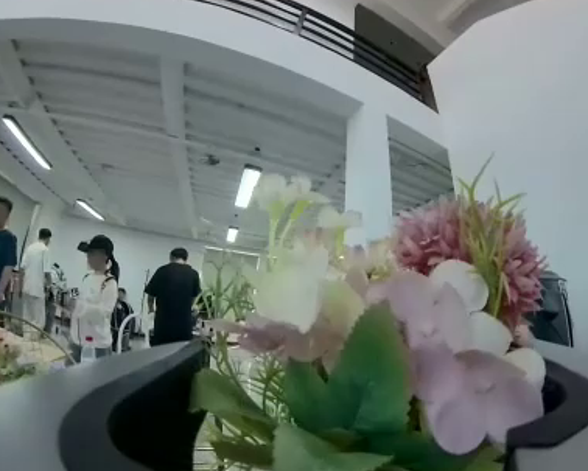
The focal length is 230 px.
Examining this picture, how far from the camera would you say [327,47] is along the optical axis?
5.961 ft

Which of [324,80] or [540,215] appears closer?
[540,215]

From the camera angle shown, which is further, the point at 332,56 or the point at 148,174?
the point at 148,174

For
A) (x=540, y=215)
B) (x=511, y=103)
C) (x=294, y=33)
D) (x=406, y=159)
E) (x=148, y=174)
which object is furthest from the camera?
(x=148, y=174)

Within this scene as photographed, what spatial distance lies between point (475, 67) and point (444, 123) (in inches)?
26.32

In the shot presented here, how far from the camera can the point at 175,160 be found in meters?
2.74

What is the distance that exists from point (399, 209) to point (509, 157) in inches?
102.29

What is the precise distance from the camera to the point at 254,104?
2027 mm

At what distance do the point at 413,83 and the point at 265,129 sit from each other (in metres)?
1.82

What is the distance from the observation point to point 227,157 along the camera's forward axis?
114.15 inches

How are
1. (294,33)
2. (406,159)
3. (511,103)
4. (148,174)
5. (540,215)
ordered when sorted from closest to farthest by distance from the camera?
(540,215)
(511,103)
(294,33)
(406,159)
(148,174)

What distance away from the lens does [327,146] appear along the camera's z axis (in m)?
2.49

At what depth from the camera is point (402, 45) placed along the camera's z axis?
11.581ft

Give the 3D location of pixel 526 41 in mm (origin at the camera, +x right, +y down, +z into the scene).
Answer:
(1823, -1682, 977)

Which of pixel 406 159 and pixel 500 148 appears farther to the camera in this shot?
pixel 406 159

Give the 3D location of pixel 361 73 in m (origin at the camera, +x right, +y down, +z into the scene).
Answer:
(0.493, -1.333, 1.626)

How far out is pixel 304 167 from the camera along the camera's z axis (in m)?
2.92

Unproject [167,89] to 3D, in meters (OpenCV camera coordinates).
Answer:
(-1.072, -1.143, 1.679)

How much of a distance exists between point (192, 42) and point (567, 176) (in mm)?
2514

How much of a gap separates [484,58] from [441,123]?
80.6cm

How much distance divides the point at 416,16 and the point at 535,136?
3.38m

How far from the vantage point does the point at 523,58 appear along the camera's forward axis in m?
1.03

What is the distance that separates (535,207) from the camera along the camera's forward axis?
1004 millimetres
